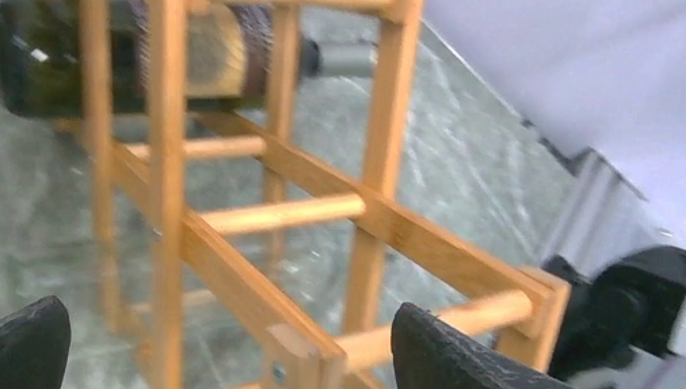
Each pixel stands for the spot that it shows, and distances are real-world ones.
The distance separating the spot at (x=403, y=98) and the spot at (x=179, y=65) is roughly 5 inches.
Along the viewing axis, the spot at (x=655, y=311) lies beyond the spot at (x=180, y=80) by 9 inches.
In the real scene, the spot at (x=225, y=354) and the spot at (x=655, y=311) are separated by 12 inches, point to point.
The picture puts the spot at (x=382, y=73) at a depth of 12 inches.
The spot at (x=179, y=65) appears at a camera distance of 9 inches.
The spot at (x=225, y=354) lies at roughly 16 inches from the camera.
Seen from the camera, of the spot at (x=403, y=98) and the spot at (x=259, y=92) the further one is the spot at (x=259, y=92).
